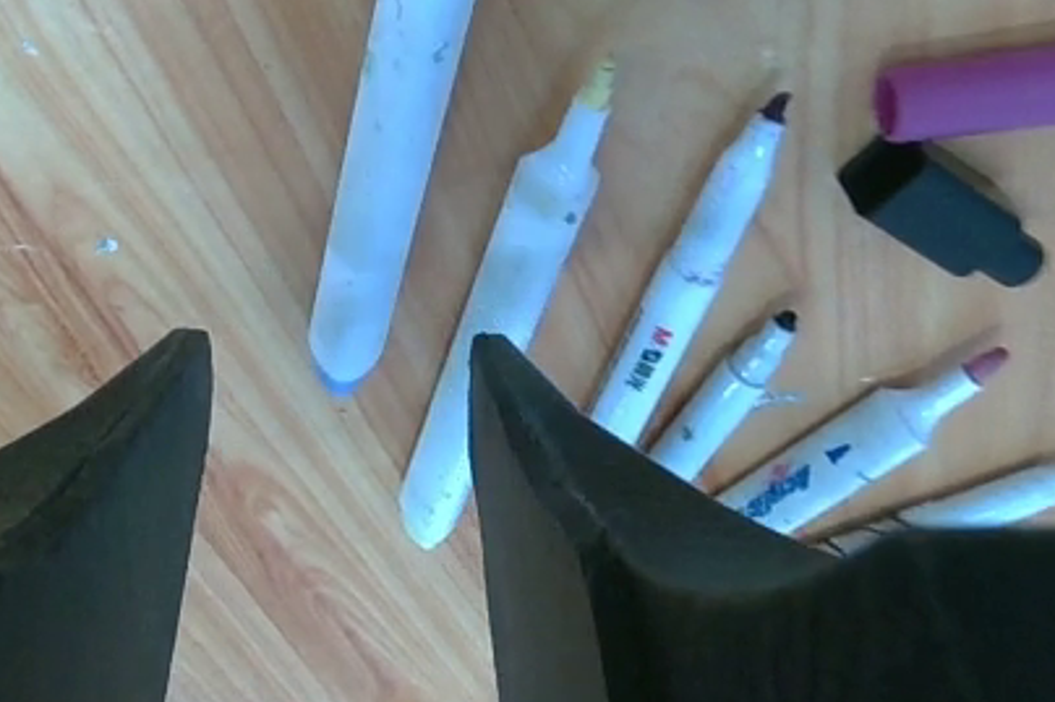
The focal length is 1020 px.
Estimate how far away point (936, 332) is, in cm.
18.0
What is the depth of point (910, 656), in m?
0.036
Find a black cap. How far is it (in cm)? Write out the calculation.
Location: (915, 194)
Edge pixels: (920, 251), (970, 171)
Size in the image = sqrt((970 - 920)^2 + (251 - 171)^2) = 94 px
Real size ≈ 1.4 cm
Depth = focal length * real size / size in the image = 1020 * 1.4 / 94 = 15.2 cm
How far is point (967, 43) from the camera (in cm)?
14.4
